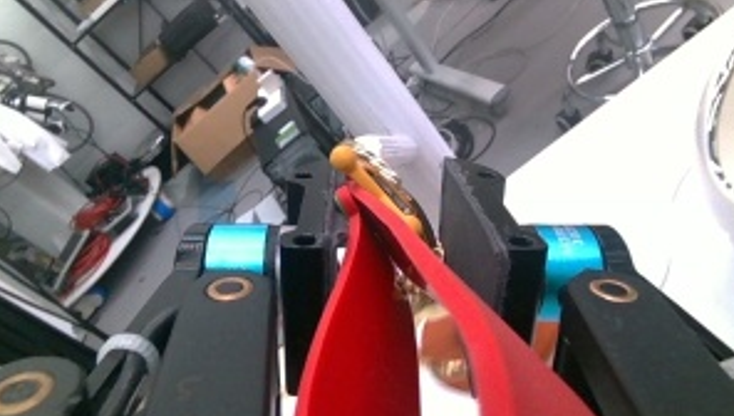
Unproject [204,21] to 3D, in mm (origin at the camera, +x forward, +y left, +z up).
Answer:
(2637, 815, 938)

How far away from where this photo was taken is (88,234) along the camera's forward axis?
2492mm

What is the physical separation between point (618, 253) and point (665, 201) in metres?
0.25

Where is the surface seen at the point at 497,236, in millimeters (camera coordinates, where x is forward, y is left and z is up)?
(84, -20, -4)

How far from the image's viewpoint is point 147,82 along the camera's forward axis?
2723 mm

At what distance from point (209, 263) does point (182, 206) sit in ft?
8.64

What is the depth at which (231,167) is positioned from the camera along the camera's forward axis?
2499 millimetres

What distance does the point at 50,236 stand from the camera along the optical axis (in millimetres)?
2586

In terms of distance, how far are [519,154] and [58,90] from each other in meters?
2.56

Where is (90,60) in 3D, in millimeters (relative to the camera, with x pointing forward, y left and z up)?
(2582, 1372, 732)

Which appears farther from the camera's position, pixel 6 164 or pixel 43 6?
pixel 43 6

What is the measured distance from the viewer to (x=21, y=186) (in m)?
2.42

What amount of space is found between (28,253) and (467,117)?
2247mm

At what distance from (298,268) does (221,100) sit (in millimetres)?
2331

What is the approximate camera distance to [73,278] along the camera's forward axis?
2.40 metres

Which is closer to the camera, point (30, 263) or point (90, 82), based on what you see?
point (30, 263)

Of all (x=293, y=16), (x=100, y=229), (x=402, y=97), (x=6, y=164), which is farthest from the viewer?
(x=100, y=229)

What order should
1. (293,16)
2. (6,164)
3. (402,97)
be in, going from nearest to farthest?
(293,16), (402,97), (6,164)

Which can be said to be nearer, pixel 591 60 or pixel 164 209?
pixel 591 60

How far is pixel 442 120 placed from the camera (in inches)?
66.60

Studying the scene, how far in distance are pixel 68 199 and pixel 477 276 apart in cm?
296.7

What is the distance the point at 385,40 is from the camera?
2.26 metres

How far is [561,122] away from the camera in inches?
51.57
